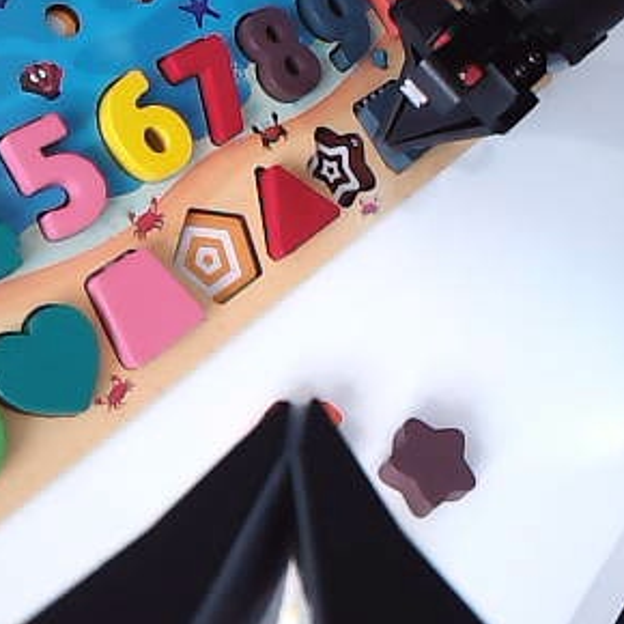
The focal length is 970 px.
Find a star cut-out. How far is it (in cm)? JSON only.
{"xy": [427, 470], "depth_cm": 36.7}
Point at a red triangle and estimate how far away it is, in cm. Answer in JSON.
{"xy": [298, 211], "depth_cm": 40.3}
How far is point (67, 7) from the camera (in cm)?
36.1
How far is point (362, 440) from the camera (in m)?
0.37
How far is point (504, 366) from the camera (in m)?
0.42
